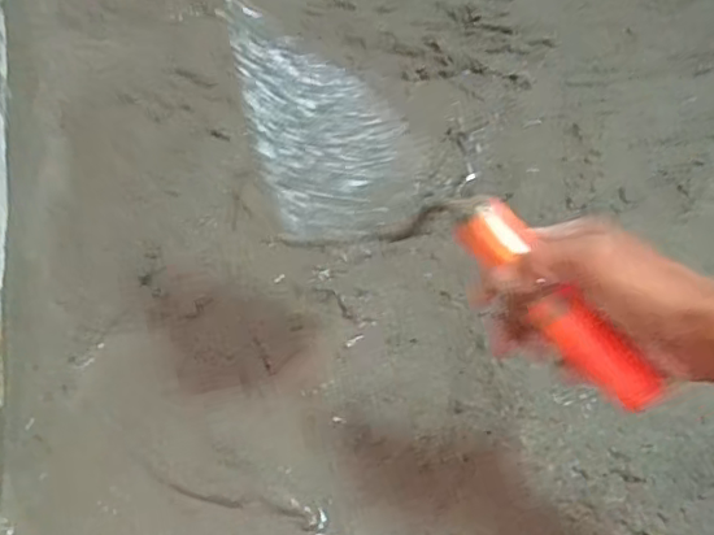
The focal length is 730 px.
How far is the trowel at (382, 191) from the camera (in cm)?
40.3
